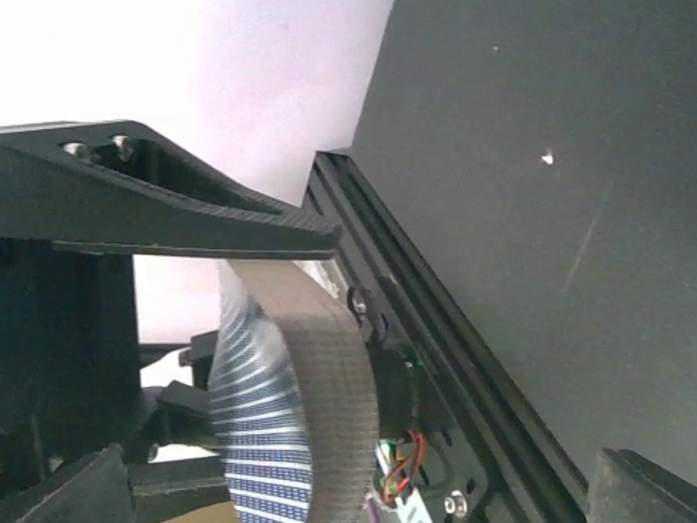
Prompt: How far into the scene is the spot at column 93, row 35, counting from the camera?
Response: ~48.2 cm.

Prompt: Please tell me the depth of the spot at column 29, row 383 as seen from the camera.
Response: ~13.7 cm.

Prompt: depth from camera for the spot at column 454, row 179
Response: ~37.6 cm.

Prompt: Estimate the distance from the camera to the spot at column 72, row 386.
Response: ~15.1 cm.

Prompt: The spot at column 693, row 370 is less than 11 cm from camera, true? True or false?
Response: False.

